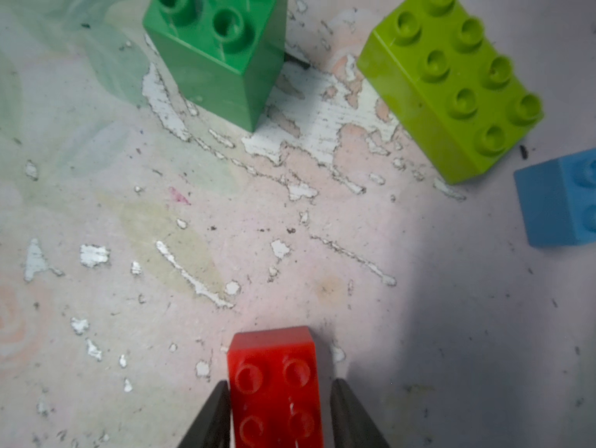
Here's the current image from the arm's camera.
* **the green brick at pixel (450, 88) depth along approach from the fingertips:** 5 cm
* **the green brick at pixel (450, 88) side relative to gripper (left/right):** Right
